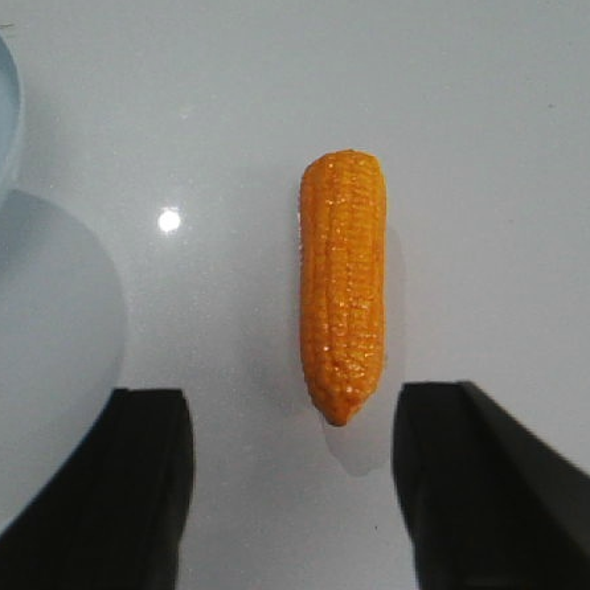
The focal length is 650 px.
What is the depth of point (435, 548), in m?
0.087
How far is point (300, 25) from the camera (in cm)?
42.7
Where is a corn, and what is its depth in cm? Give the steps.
Pixel: (343, 187)
Edge pixels: (343, 151), (343, 423)
Apparent size = 423 - 151 = 272 px
Real size ~ 13.2 cm
Distance from the camera = focal length * real size / apparent size = 650 * 13.2 / 272 = 31.5 cm
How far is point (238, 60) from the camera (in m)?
0.416
